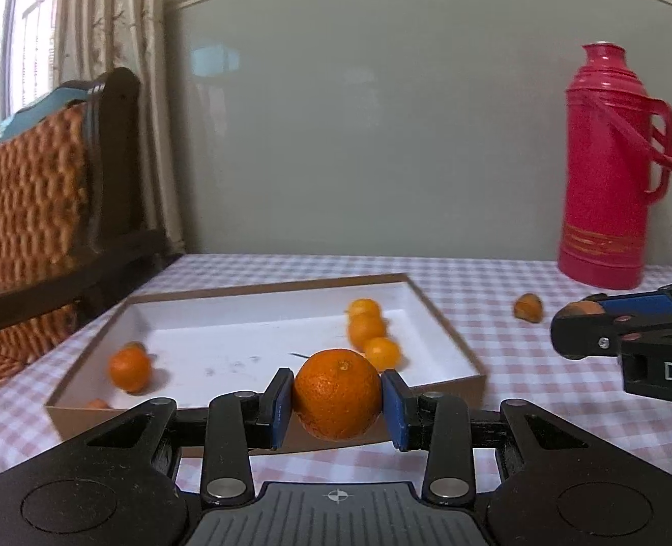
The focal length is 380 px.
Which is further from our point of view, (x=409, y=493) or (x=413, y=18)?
(x=413, y=18)

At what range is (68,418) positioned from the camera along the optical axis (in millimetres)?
207

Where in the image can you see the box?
(445, 317)

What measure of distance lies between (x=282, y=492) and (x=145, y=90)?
777 mm

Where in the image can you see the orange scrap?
(97,403)

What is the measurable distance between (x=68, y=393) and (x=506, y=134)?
0.673 metres

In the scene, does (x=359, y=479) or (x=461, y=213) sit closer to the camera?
(x=359, y=479)

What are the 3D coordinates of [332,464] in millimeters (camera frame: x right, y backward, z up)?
(-2, -227, -125)

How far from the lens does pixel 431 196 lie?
0.623 metres

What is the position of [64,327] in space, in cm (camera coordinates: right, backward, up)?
(-49.5, -56.1, -9.5)

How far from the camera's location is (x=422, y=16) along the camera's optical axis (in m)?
0.521

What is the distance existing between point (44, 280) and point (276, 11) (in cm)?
58.5

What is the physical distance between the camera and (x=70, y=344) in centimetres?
38.0

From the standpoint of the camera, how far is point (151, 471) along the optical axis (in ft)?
0.197

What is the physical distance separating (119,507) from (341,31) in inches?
27.09

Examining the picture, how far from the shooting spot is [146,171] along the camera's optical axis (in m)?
0.667

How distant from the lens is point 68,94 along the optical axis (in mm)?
587

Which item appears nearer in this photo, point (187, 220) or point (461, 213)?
point (461, 213)

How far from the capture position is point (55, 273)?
0.436m
